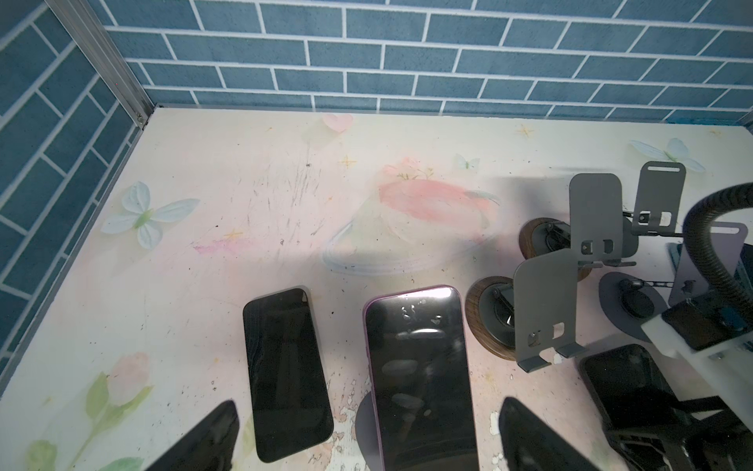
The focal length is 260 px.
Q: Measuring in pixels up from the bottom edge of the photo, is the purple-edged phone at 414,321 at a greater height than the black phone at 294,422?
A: yes
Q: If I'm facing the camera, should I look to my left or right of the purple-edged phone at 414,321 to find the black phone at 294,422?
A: right
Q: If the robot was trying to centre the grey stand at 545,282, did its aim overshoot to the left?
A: yes
